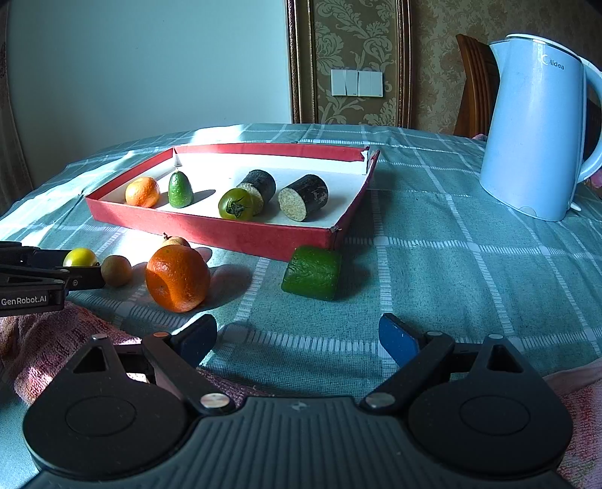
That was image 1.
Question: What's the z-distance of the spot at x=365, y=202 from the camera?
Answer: About 285 millimeters.

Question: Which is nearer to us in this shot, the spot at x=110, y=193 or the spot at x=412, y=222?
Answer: The spot at x=412, y=222.

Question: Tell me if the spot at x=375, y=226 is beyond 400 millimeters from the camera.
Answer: Nope.

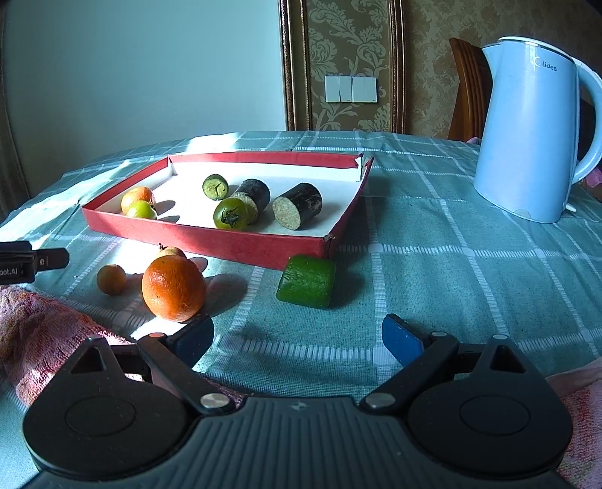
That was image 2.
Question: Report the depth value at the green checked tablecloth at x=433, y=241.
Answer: About 234 millimeters.

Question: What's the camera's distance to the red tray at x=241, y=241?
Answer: About 201 millimeters.

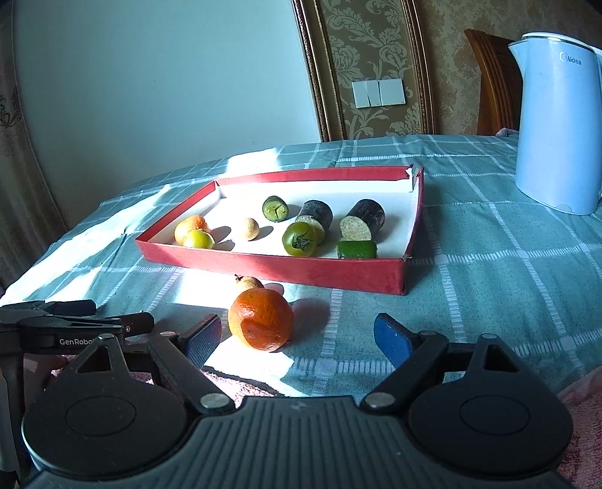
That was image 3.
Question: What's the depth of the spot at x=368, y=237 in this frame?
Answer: About 252 millimeters.

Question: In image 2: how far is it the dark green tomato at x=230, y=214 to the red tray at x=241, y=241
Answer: About 45 millimeters.

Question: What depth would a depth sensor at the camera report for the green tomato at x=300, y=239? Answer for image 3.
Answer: About 247 millimeters.

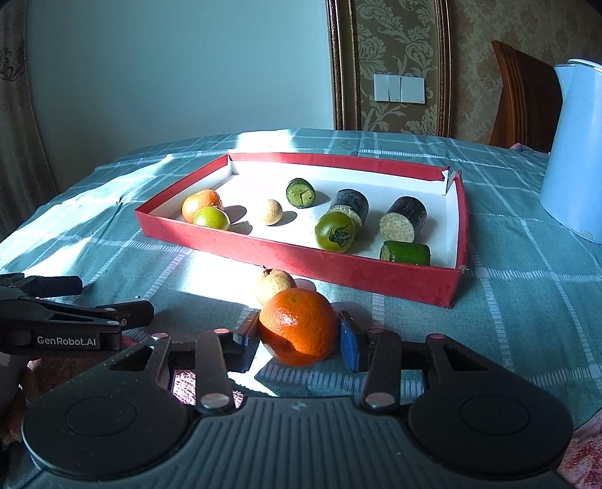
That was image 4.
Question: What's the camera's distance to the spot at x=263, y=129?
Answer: About 865 millimeters.

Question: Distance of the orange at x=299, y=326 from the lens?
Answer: About 134 millimeters.

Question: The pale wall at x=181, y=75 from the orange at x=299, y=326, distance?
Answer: About 955 millimeters.

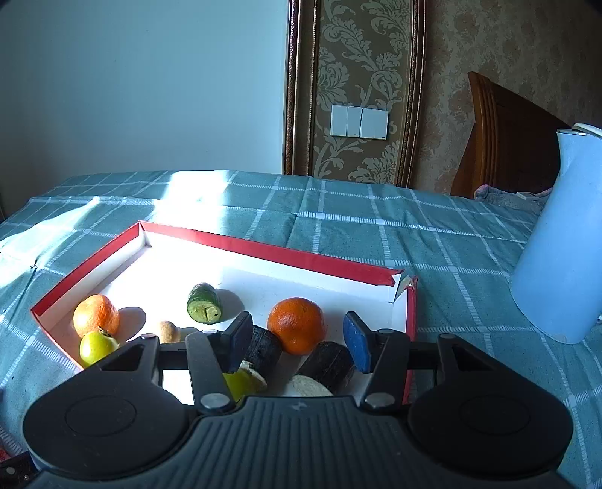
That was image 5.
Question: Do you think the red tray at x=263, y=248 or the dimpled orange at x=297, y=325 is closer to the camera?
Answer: The dimpled orange.

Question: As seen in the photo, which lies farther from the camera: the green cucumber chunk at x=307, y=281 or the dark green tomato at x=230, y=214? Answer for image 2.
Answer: The dark green tomato.

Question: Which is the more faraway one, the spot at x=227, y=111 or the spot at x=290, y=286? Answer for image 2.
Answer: The spot at x=227, y=111.

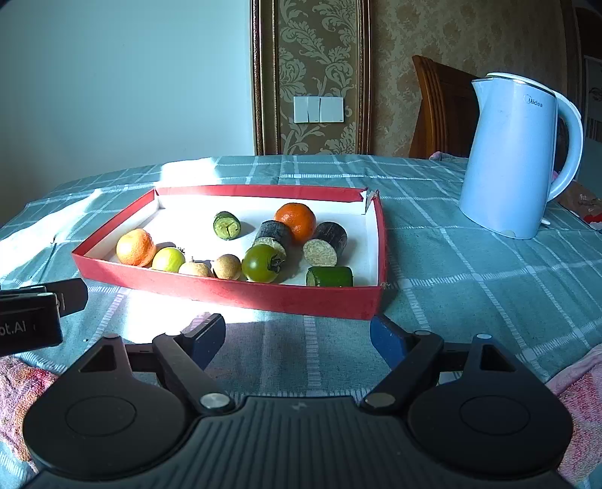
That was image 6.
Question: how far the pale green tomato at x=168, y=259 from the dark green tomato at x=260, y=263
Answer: About 83 millimeters.

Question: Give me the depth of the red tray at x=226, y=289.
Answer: About 206 millimeters.

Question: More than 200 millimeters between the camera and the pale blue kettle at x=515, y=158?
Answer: Yep.

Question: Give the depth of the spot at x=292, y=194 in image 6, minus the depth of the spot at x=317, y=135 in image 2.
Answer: -232 millimeters.

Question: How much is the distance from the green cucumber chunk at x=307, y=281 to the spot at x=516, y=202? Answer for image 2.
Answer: About 293 millimeters.

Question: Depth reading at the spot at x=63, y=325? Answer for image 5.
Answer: About 201 millimeters.

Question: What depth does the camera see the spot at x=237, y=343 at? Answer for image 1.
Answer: About 154 millimeters.

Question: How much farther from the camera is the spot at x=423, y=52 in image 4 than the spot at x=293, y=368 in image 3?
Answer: 490 millimeters.

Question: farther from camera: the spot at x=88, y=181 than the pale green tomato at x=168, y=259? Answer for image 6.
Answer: Yep.

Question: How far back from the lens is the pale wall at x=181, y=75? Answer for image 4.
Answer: About 750 millimeters.

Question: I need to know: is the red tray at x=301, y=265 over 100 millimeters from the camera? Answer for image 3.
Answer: Yep.

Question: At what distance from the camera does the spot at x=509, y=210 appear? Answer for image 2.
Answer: About 277 millimeters.

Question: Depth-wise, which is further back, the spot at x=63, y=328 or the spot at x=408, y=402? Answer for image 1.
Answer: The spot at x=63, y=328.

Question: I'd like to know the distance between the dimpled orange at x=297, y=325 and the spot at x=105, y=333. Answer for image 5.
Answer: About 151 millimeters.

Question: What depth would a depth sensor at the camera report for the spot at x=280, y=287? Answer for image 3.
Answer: About 241 millimeters.

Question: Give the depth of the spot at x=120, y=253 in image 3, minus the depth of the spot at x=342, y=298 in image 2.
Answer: 188 millimeters.

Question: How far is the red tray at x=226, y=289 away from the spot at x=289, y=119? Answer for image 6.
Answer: About 760 millimeters.

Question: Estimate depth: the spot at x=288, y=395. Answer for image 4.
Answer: About 137 millimeters.

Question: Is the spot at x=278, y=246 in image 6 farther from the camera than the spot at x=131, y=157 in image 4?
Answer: Nope.

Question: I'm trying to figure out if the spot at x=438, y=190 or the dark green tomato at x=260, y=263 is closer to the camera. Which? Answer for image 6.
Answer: The dark green tomato at x=260, y=263.

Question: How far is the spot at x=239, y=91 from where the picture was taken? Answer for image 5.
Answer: About 682 millimeters.

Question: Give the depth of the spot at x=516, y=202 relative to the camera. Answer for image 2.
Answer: About 267 millimeters.

